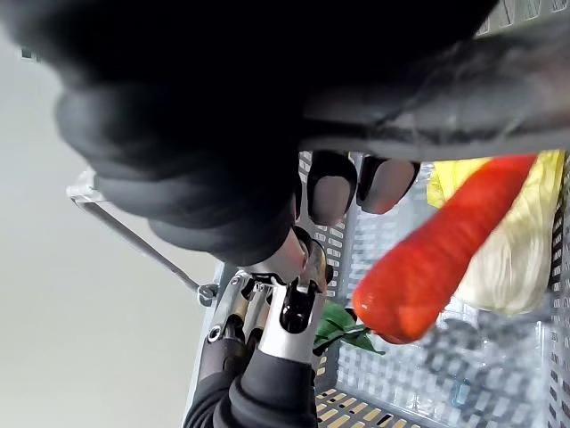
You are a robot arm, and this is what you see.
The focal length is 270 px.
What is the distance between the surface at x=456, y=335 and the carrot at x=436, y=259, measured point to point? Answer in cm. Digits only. 17.9
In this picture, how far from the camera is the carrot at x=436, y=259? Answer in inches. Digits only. 6.0
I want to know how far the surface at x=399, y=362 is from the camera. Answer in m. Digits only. 0.304
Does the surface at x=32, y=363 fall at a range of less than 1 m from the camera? Yes.
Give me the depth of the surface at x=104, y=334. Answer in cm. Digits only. 78.0
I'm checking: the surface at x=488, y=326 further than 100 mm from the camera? Yes.
